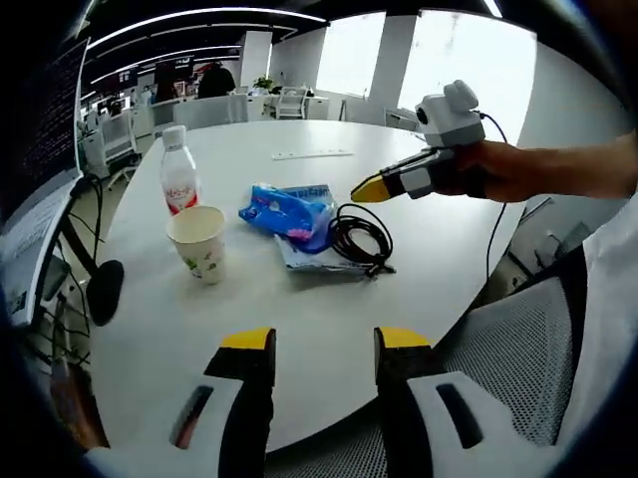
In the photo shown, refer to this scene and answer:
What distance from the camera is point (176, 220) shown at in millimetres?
202

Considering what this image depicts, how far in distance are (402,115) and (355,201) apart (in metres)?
3.000

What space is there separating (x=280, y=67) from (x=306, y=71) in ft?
4.879

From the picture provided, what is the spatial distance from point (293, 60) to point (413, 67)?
3.793 meters

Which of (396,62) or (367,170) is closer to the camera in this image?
(367,170)

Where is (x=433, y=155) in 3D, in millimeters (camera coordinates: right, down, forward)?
(120, -91, 201)

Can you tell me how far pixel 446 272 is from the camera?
317 millimetres

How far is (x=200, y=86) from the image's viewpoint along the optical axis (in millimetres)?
1723

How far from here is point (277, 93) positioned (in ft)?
9.490

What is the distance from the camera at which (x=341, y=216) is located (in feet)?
1.140

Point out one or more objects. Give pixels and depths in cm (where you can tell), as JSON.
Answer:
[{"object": "coiled black cable", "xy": [359, 237]}, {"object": "red label", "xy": [181, 203], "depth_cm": 21.7}, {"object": "round white table", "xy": [299, 309], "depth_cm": 23.4}, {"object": "blue tissue pack", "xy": [289, 209], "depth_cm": 32.7}, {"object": "white power strip", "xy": [311, 154], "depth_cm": 61.9}, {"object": "flat packet", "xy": [311, 259]}]

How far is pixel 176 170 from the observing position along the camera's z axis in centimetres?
19.5

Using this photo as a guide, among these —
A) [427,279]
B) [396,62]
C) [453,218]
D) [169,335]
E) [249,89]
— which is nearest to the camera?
[169,335]

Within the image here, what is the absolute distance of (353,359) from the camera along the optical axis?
0.638ft

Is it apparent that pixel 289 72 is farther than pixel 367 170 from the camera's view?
Yes

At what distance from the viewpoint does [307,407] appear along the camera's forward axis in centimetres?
14.9

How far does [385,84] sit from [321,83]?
1855mm

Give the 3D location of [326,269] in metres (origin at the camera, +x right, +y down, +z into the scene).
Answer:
(0.001, 0.040, 0.260)
